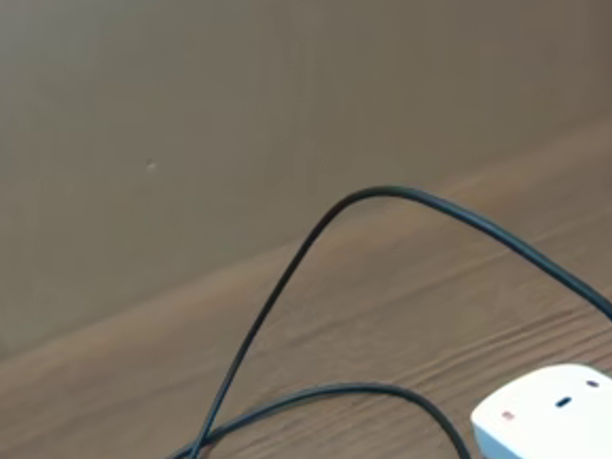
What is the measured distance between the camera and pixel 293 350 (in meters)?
0.481

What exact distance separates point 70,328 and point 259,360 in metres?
0.234

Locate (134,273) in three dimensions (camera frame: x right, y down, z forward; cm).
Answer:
(-15.9, 4.1, 62.2)

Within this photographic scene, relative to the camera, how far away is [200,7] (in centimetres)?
57.1

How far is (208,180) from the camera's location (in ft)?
2.012

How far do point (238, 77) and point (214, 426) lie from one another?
304 millimetres

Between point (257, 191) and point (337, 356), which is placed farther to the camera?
point (257, 191)

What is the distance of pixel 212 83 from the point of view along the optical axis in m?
0.591

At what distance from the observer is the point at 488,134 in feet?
2.168

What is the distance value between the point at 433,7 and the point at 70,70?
1.020 feet

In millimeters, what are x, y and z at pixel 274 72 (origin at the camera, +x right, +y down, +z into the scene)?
(-29, -133, 600)

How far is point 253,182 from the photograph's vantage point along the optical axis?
24.53 inches

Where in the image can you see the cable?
(303, 396)

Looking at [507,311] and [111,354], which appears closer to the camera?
[507,311]

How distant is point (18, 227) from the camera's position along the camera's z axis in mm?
587

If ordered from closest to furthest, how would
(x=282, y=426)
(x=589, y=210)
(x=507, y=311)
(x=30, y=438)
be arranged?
1. (x=282, y=426)
2. (x=507, y=311)
3. (x=30, y=438)
4. (x=589, y=210)

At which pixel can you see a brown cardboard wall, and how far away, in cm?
(104, 100), 57.4 cm

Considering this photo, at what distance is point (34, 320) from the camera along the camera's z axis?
24.14 inches

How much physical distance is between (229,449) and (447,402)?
13.1 centimetres
